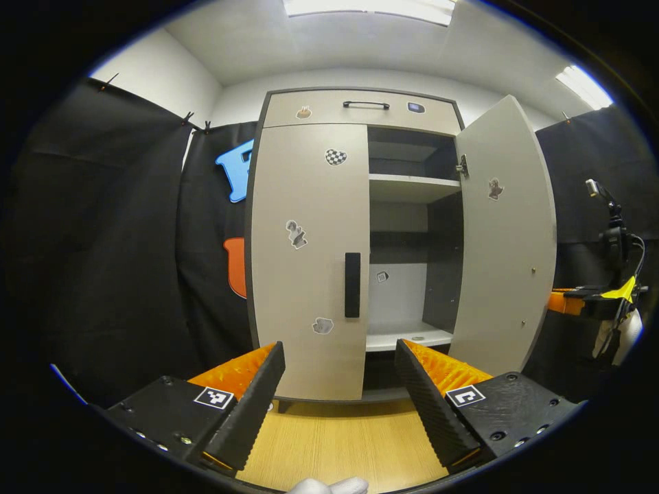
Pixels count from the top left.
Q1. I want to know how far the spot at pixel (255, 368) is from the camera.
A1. 0.10 m

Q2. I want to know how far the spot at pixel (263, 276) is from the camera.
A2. 0.44 m

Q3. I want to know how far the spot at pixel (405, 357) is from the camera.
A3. 0.12 m

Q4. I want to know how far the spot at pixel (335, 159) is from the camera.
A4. 0.43 m

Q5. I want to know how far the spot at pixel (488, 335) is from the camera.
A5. 0.31 m

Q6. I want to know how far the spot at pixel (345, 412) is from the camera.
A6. 0.53 m

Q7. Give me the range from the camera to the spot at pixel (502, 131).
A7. 0.24 m

